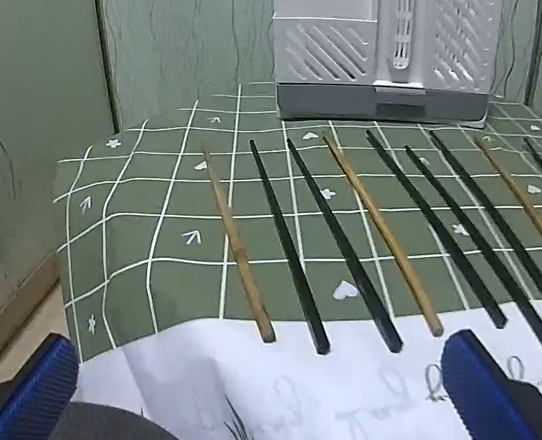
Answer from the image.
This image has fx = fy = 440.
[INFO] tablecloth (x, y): [144, 244]
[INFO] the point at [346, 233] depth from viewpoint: 30.1 cm
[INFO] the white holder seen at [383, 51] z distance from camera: 42.0 cm
